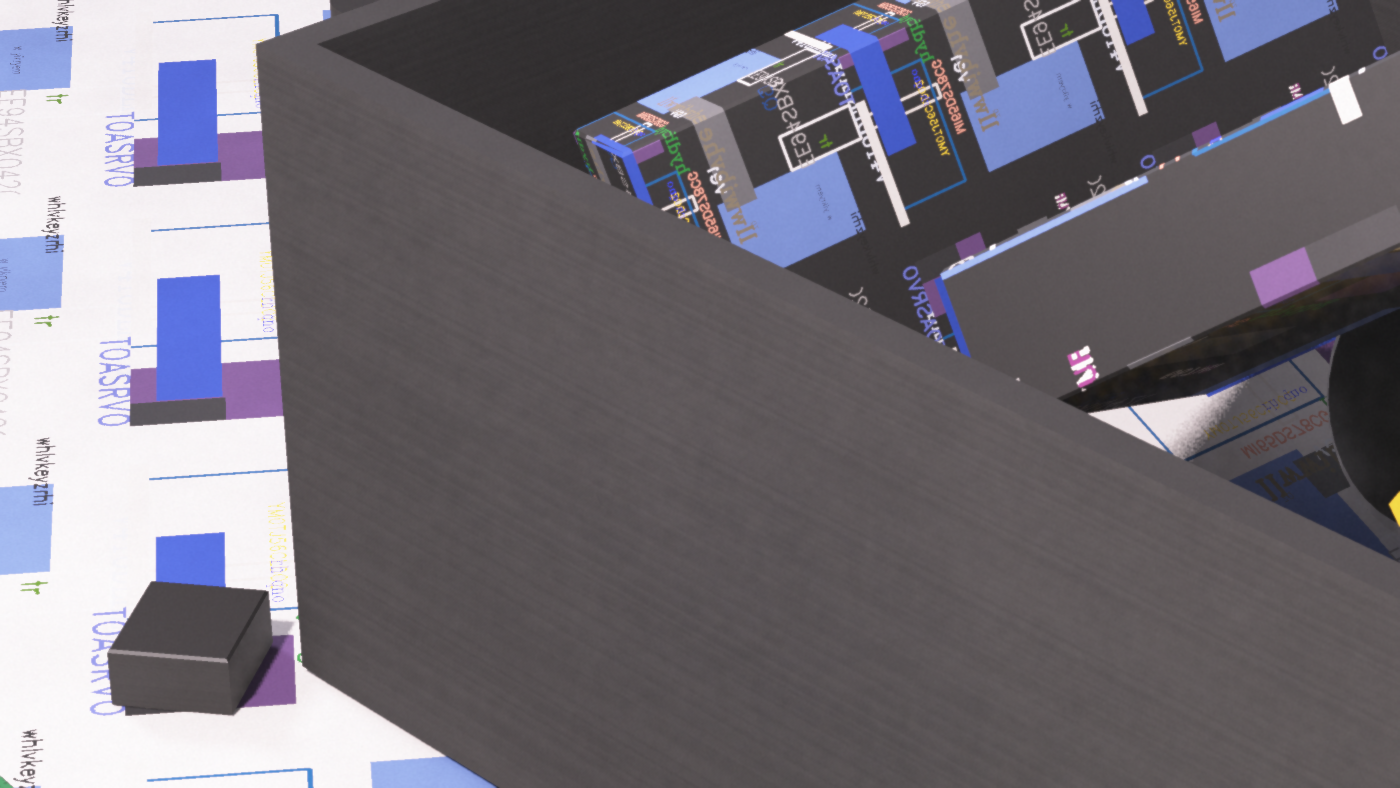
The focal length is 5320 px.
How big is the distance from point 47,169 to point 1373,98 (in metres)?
0.62

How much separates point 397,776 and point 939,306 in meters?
0.19

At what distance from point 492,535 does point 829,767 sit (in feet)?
0.39

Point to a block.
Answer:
(190,648)

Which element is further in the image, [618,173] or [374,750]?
[374,750]

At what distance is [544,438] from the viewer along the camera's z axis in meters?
1.22

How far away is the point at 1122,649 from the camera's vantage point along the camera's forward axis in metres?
1.08

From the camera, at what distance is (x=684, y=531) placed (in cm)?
118.4

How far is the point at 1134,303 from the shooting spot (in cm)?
112.5

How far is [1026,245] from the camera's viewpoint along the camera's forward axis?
1.14 meters

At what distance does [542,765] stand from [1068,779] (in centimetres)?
19.4

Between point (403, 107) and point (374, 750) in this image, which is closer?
point (403, 107)

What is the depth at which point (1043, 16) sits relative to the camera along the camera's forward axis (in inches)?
47.64

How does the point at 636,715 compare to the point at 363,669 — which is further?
the point at 363,669

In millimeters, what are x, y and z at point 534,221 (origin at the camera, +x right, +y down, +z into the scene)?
(-37, -39, 1190)

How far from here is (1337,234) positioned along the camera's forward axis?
1.10 metres

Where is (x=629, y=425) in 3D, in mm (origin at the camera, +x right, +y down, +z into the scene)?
(-16, 7, 1187)

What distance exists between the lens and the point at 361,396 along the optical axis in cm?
127.0
